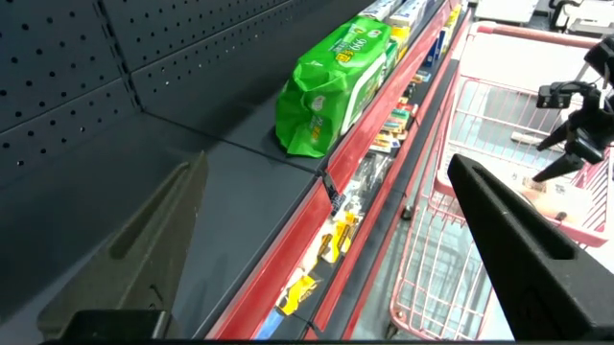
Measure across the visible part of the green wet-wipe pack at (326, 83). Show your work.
True size ≈ 6.5 cm
Edge pixels: (296, 66), (350, 96)
Apparent size = √((350 - 296)² + (96 - 66)²) = 62 px
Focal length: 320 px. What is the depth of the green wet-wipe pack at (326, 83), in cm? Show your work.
Distance = focal length · true size / apparent size = 320 · 6.5 / 62 = 33.5 cm
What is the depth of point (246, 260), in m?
0.28
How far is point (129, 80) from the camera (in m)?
0.47
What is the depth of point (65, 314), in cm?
6.6
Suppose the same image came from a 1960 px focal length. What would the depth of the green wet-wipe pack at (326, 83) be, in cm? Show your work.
Distance = focal length · true size / apparent size = 1960 · 6.5 / 62 = 205.5 cm
